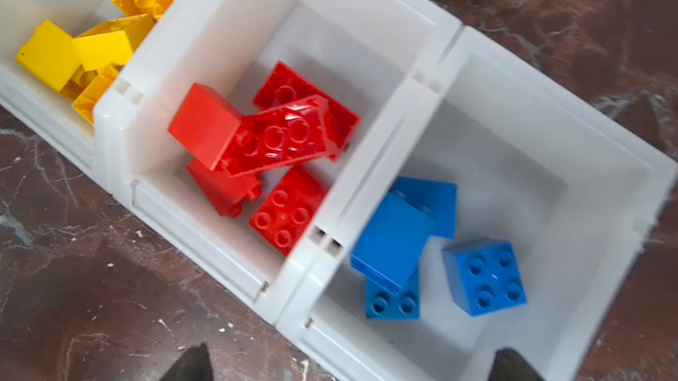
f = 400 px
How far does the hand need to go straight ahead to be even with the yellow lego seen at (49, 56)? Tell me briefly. Something like 185 millimeters.
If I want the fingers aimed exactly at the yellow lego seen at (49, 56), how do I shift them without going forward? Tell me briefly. That's 192 millimeters left and 16 millimeters up.
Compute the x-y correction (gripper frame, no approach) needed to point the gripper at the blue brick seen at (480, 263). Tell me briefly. Move 71 millimeters right and 69 millimeters down.
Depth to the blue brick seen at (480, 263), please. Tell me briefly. Estimated at 219 millimeters.
